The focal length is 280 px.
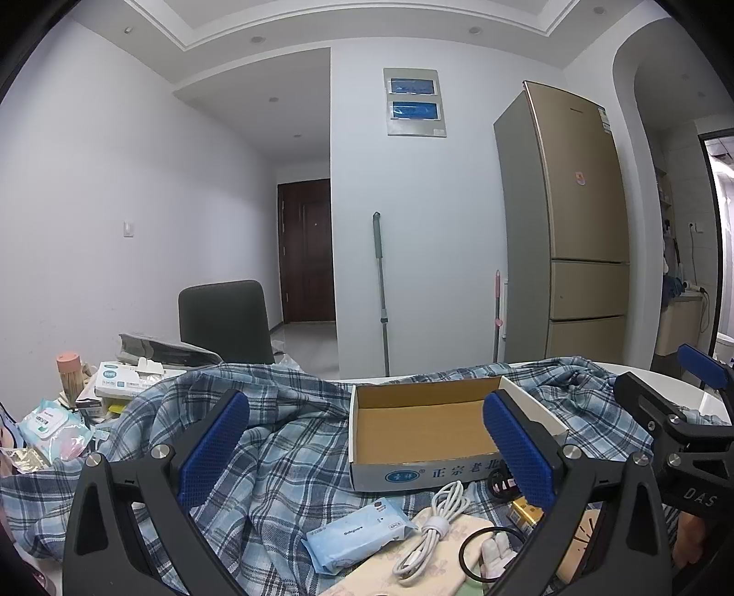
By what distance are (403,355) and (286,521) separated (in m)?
1.35

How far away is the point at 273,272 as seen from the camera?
3.87m

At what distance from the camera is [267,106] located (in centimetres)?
198.1

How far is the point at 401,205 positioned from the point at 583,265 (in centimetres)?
93.7

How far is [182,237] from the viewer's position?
1814 mm

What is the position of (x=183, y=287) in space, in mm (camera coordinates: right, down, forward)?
(-1423, -173, 1855)

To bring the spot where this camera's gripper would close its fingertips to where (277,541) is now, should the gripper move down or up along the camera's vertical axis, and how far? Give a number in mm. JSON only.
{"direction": "down", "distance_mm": 152}

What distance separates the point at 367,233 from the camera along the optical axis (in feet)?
4.66

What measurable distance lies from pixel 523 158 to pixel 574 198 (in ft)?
1.06

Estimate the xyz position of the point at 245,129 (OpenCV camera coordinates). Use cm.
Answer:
(-130.5, -193.7, 236.5)

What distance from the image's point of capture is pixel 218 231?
236.4cm

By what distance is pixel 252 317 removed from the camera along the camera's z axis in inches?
40.67

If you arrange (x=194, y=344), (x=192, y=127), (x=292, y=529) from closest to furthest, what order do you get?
(x=292, y=529), (x=194, y=344), (x=192, y=127)

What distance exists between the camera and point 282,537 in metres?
0.17

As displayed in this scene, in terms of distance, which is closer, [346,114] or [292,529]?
[292,529]

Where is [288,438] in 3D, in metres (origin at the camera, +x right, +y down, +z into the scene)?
(-0.100, 0.164, 0.322)

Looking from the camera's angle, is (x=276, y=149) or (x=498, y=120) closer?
(x=498, y=120)

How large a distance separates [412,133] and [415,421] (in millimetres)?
1476

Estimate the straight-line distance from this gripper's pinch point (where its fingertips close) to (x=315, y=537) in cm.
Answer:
14.8

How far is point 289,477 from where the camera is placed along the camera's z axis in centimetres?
25.9

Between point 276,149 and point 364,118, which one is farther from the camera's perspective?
point 276,149

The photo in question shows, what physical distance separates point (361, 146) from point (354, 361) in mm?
1182

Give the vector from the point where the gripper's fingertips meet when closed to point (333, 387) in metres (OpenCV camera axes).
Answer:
(-0.049, 0.081, 0.274)

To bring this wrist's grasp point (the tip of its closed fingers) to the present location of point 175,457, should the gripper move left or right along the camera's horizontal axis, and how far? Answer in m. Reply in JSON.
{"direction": "left", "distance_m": 0.055}

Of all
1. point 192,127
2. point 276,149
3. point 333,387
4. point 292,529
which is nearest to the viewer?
point 292,529

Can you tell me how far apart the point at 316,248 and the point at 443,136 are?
116.00 inches

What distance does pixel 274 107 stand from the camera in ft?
6.67
